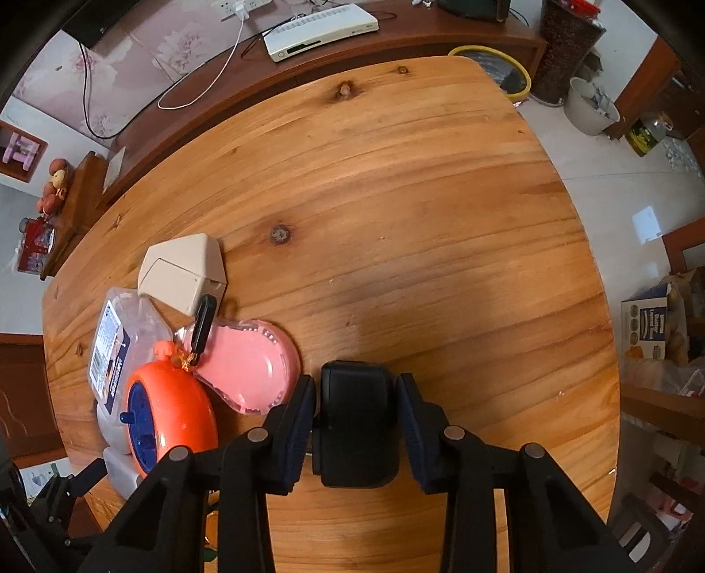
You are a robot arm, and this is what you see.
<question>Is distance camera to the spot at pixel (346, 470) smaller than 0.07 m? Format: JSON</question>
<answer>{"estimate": false}</answer>
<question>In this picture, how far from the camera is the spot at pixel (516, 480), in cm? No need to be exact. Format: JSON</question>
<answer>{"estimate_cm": 5}</answer>
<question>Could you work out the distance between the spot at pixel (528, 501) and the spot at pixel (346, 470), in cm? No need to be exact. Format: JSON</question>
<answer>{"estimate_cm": 7}</answer>
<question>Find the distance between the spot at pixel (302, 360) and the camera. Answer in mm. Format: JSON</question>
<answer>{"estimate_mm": 133}</answer>
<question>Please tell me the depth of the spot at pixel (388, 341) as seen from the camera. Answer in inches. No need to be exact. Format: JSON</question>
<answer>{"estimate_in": 5}</answer>
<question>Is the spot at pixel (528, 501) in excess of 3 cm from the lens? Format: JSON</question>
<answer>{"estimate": true}</answer>
